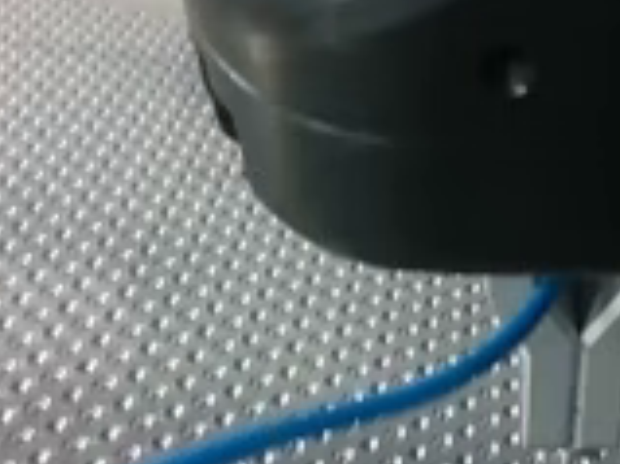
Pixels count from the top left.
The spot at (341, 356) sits 53.7cm from the camera.
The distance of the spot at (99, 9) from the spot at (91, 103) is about 15.6cm.
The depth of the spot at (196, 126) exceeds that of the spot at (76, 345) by 20.3cm.
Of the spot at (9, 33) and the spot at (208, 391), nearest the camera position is the spot at (208, 391).
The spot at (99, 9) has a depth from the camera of 86.5cm.
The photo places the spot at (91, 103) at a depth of 73.0cm.
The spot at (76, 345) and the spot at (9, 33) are 34.3cm apart.
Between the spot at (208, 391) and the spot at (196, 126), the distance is 25.8cm.
